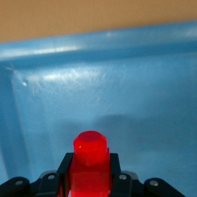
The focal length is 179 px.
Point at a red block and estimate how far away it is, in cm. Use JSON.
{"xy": [90, 175], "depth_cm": 12.9}
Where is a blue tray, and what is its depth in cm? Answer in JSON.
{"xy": [137, 83], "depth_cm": 17.0}
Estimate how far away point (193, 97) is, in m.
0.170
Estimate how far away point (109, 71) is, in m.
0.170
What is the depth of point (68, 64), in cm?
17.0
